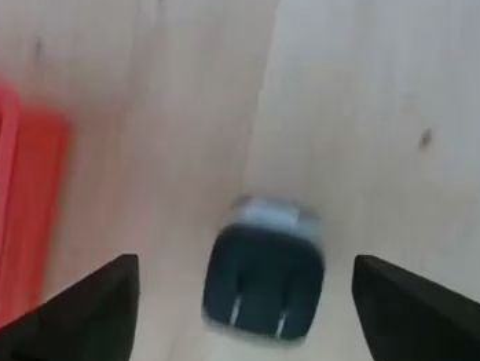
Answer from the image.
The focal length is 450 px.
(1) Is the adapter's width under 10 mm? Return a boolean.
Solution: False
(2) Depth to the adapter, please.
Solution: 118 mm
